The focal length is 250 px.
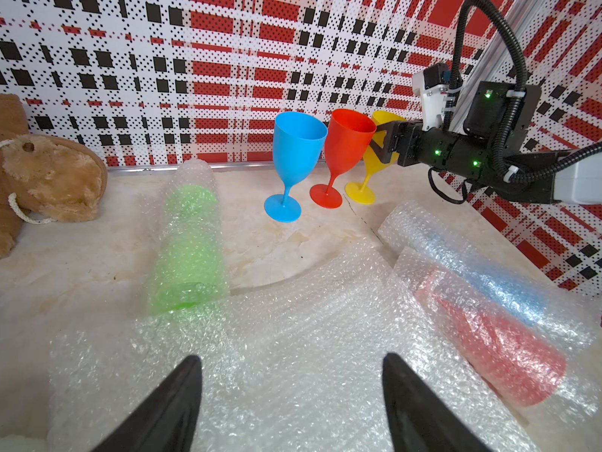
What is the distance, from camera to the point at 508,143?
13.57 inches

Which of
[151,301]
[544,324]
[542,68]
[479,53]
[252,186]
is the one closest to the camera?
[151,301]

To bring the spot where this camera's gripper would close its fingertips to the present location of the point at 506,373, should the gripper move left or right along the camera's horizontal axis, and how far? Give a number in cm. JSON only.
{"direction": "right", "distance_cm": 25.4}

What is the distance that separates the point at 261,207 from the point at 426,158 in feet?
0.99

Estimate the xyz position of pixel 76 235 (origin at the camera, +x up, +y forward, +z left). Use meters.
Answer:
(-0.013, 0.356, 0.330)

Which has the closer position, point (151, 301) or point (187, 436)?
point (187, 436)

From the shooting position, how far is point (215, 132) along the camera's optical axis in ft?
1.77

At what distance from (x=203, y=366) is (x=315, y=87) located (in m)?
0.54

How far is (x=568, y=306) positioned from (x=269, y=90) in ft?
1.95

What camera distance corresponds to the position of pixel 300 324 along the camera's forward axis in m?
0.35

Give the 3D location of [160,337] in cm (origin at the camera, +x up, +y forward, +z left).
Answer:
(-9.5, 22.6, 12.9)

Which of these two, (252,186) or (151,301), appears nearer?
(151,301)

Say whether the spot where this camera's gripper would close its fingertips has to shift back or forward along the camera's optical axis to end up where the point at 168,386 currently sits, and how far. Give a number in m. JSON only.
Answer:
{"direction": "back", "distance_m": 0.021}

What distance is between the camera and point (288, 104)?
0.57 meters

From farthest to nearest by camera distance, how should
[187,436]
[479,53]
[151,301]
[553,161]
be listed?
[479,53]
[553,161]
[151,301]
[187,436]

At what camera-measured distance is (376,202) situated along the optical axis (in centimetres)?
59.0

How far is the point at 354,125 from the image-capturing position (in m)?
0.48

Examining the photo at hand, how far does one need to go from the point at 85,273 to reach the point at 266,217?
27.8 cm

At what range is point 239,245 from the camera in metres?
0.42

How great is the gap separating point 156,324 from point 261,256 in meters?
0.20

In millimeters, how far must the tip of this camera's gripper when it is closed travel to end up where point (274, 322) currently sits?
259

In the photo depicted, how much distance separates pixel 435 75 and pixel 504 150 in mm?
151

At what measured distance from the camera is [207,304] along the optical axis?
0.863 ft

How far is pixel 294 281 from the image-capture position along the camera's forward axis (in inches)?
15.49

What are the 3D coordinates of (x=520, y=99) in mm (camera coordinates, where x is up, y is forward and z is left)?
(149, 329, -276)

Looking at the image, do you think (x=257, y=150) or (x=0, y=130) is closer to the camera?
(x=0, y=130)

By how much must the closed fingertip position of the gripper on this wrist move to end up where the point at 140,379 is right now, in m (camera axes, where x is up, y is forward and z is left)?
(-0.069, 0.108, 0.129)
